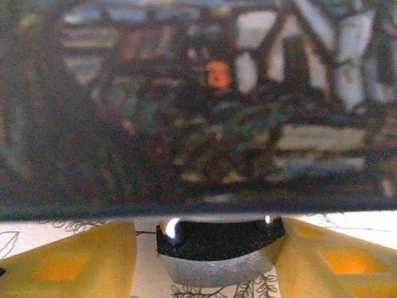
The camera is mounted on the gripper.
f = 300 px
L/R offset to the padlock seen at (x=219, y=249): right 0.3 cm
